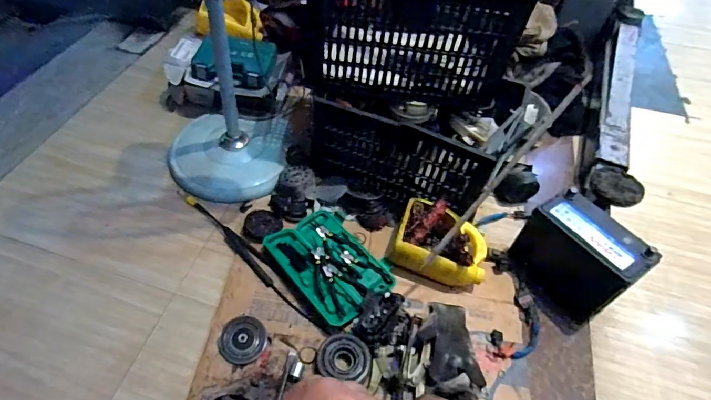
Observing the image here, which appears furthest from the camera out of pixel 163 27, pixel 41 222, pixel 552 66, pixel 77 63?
pixel 163 27

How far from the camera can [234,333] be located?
907mm

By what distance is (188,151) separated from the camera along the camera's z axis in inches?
48.83

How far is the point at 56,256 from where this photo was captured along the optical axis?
1.018m

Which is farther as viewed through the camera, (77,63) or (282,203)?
(77,63)

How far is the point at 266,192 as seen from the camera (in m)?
1.208

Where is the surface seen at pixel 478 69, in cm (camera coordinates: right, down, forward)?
(28.4, -30.6, 102.1)

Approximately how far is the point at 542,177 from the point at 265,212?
3.147 ft

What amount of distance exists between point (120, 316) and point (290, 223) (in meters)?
0.466

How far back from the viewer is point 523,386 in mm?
924

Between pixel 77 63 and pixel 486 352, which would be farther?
pixel 77 63

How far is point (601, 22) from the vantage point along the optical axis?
1622 millimetres

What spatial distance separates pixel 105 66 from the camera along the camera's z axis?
5.387 feet

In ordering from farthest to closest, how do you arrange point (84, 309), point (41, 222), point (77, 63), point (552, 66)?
point (77, 63)
point (552, 66)
point (41, 222)
point (84, 309)

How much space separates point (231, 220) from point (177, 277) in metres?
0.210

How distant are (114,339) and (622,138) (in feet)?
4.859

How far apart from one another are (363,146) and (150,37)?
1.289 metres

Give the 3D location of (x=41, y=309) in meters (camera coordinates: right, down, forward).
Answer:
(-0.738, 0.256, 0.919)

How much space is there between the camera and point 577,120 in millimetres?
1464

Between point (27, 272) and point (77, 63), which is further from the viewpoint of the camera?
point (77, 63)

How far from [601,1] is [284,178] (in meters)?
1.322

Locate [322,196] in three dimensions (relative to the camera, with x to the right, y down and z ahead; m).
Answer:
(-0.098, -0.010, 1.198)

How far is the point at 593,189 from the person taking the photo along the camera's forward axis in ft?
3.839
